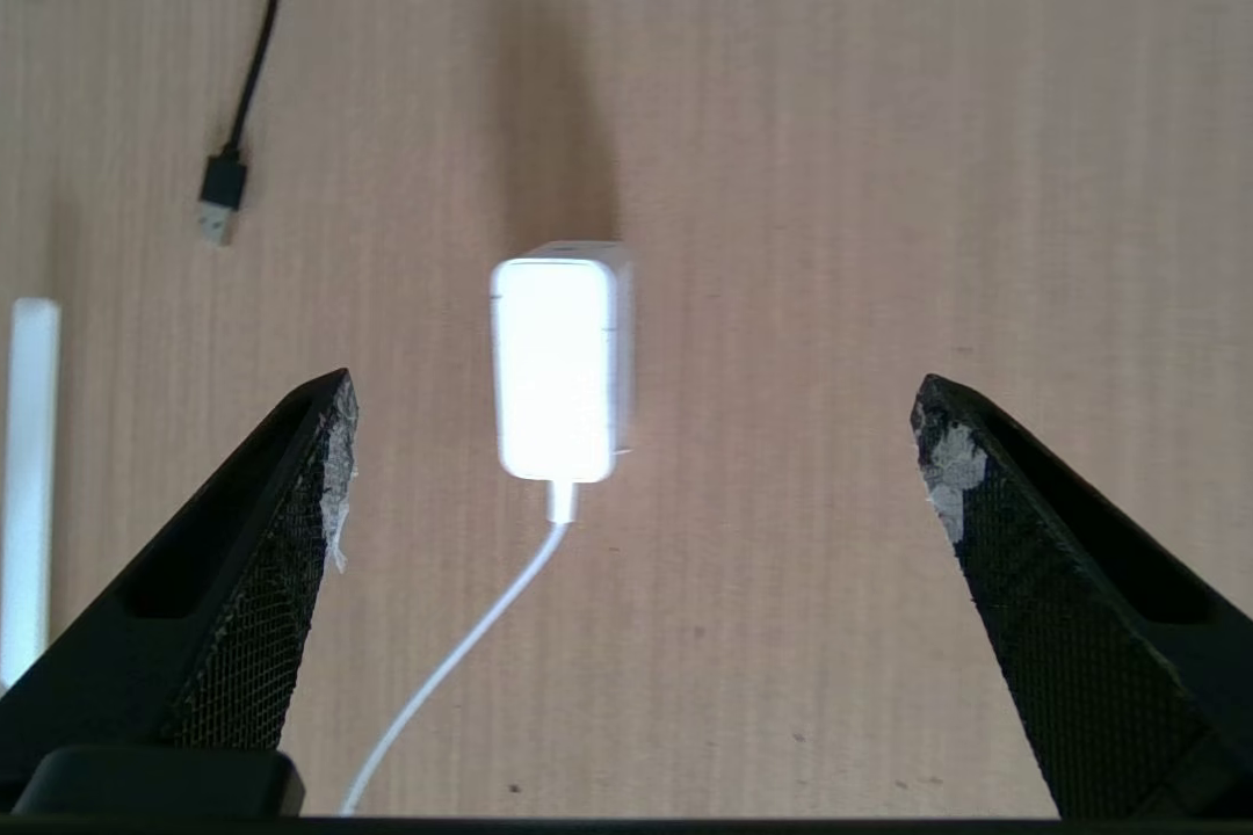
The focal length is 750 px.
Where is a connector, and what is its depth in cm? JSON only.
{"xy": [224, 181], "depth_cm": 27.2}
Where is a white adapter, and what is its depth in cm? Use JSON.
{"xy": [558, 288], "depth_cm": 18.2}
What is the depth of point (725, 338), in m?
0.24
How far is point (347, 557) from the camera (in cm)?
25.7
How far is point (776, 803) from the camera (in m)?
0.23
